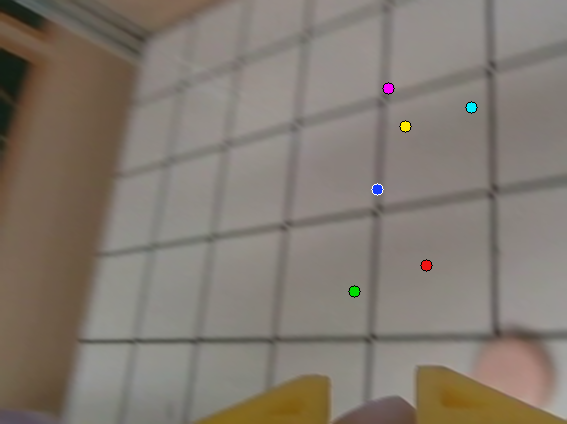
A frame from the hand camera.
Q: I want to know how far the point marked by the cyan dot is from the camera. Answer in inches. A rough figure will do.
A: The camera is 17 in from the point marked by the cyan dot.
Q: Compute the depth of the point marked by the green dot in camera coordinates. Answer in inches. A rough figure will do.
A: Looks like 19 in.
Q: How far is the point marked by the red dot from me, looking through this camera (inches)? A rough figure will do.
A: Looks like 17 in.
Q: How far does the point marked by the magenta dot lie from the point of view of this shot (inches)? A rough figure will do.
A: 20 in or so.
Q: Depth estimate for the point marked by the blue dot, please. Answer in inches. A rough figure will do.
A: Depth: 19 in.
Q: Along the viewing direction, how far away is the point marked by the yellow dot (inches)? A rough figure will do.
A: 19 in, roughly.
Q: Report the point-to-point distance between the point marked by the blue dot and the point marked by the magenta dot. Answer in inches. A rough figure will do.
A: Close to 4 in.
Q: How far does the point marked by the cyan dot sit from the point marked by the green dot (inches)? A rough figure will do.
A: ~7 in
